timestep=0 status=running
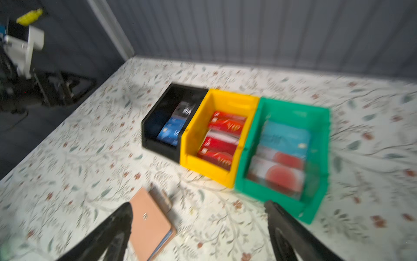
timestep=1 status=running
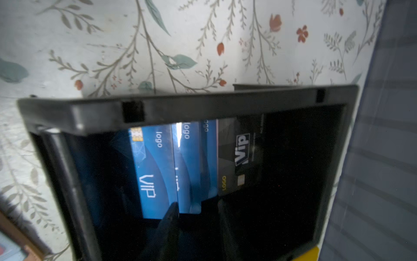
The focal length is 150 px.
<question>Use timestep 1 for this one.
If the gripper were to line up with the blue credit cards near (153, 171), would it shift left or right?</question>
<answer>left</answer>
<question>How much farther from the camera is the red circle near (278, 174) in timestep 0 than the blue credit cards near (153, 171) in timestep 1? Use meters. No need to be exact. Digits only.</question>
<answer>0.16</answer>
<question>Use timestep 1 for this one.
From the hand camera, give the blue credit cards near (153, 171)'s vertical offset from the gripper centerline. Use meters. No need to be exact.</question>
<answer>up: 0.01</answer>
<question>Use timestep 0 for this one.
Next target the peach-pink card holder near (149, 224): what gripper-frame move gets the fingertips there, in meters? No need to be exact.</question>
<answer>left: 0.10, then down: 0.19, then forward: 0.11</answer>
